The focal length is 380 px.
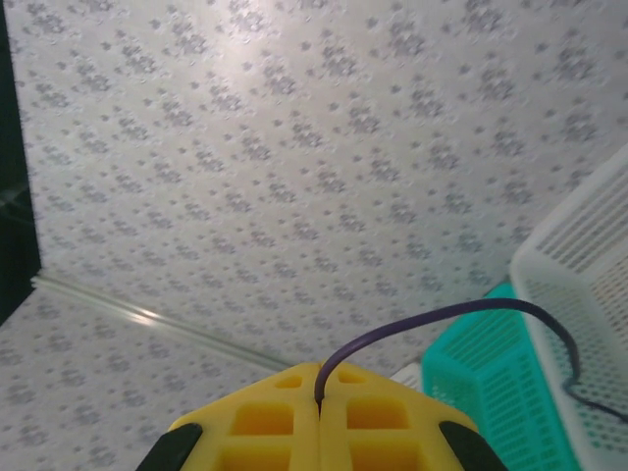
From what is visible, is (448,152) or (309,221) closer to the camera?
(448,152)

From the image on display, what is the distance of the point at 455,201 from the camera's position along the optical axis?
0.602 meters

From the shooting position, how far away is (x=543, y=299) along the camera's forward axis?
1.826ft

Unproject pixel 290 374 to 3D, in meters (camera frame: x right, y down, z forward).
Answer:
(-0.005, 0.030, 0.083)

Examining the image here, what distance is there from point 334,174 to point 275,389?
21.46 inches

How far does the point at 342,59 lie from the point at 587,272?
1.579ft

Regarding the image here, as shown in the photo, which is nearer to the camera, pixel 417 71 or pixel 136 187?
pixel 417 71

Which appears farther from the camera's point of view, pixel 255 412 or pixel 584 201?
pixel 584 201

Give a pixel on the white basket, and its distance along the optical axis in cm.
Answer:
(579, 265), 58.2 cm

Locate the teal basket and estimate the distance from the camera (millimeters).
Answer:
(471, 392), 717 millimeters

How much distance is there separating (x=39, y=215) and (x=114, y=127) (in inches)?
12.47

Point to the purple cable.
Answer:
[461, 310]

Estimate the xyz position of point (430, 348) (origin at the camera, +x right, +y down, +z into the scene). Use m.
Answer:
(0.227, 0.223, 0.753)

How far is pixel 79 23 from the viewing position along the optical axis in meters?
0.516

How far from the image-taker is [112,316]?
90.9 centimetres

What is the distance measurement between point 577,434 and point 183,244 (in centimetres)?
68.0

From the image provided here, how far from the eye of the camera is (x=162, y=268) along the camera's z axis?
821mm

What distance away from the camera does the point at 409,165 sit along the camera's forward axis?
22.59 inches

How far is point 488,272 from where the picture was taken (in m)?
0.685

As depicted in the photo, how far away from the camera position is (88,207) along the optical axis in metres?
0.738
